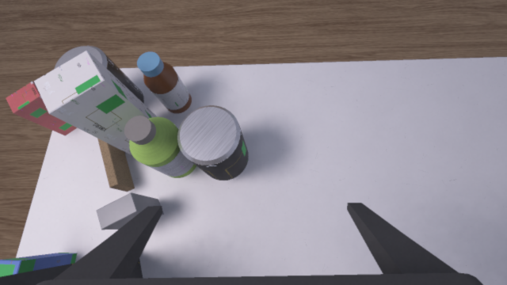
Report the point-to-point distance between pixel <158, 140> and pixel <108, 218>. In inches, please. about 4 inches
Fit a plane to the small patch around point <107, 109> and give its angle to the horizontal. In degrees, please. about 90 deg
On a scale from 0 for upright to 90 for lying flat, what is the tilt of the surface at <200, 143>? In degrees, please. about 90 deg
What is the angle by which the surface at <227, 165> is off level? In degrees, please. about 90 deg
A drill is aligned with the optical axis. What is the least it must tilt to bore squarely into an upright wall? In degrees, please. about 71 deg
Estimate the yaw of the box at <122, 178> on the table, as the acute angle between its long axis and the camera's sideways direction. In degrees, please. about 66 deg
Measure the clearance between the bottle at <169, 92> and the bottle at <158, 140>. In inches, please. about 2 inches
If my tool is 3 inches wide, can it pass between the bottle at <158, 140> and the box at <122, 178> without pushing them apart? no
